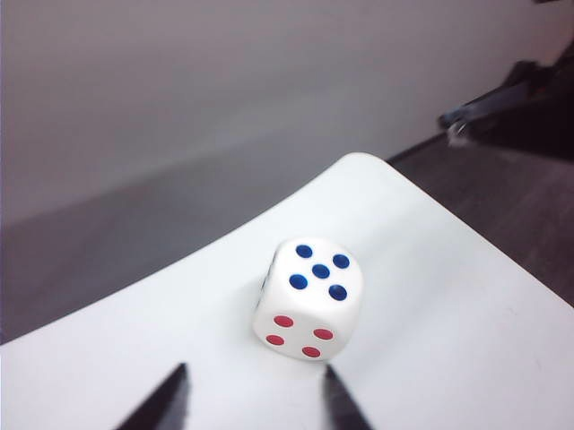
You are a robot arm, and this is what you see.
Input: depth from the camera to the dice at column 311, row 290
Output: 32 cm
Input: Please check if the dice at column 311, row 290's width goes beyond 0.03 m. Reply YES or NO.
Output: YES
